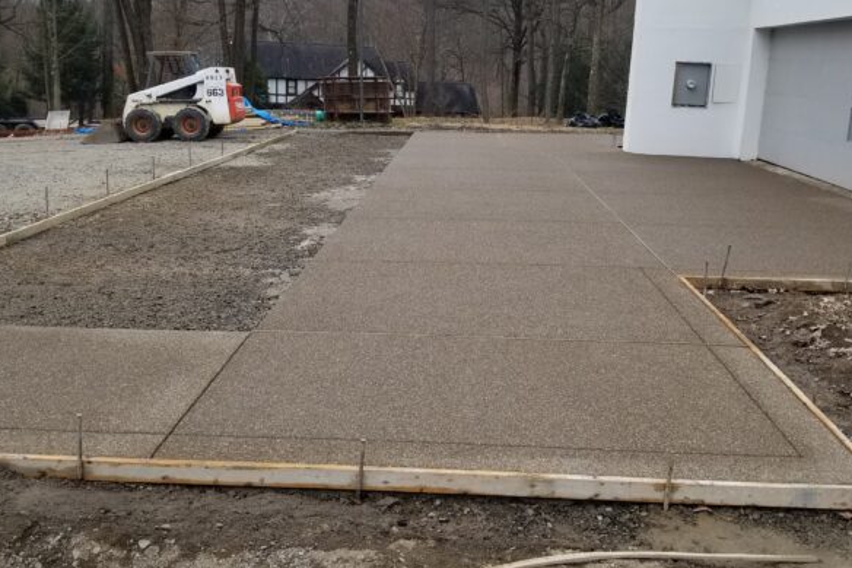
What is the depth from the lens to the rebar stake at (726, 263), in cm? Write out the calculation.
Edges: (729, 244), (722, 288)
True size parallel to the image plane ≈ 35.6 cm
Size in pixels = √((729 - 722)² + (288 - 244)²) = 45 px
Focal length ≈ 840 px
Distance from the camera = focal length × true size / size in pixels = 840 × 35.6 / 45 = 664.5 cm
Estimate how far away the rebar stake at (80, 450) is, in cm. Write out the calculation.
Edges: (80, 412), (80, 480)
True size parallel to the image plane ≈ 28.1 cm
Size in pixels = 480 - 412 = 68 px
Distance from the camera = focal length × true size / size in pixels = 840 × 28.1 / 68 = 347.1 cm
